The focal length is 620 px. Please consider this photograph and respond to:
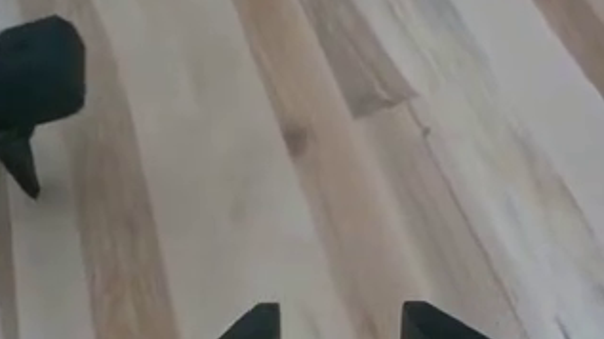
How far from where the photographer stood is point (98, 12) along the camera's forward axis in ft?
1.52

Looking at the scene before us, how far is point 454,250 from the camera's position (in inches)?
12.53

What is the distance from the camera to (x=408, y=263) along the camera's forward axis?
0.32 m

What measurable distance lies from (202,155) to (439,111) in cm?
14.3

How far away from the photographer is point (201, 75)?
0.41 meters

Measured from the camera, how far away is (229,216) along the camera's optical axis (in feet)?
1.16

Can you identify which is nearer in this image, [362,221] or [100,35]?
[362,221]

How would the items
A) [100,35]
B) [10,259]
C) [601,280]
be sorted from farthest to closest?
[100,35] → [10,259] → [601,280]

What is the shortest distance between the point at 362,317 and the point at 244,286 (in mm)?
66

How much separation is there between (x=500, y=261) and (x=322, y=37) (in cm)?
18.6

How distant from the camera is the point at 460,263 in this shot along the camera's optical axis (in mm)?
314

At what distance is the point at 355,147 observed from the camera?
361 mm

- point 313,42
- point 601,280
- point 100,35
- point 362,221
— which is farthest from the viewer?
point 100,35

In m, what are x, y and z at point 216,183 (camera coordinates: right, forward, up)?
(-0.051, 0.365, -0.009)

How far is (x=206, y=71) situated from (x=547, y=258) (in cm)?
23.9

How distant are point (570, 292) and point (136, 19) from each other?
0.34 metres

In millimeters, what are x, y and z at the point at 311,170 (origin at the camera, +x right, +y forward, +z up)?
(5, 359, -1)

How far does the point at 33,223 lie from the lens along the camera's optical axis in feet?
1.23

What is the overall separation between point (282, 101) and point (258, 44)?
0.172 ft

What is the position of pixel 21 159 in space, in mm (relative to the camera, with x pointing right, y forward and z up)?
(-163, 354, 6)

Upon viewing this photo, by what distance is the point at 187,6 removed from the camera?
447 millimetres

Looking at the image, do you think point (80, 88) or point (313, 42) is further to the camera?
point (313, 42)
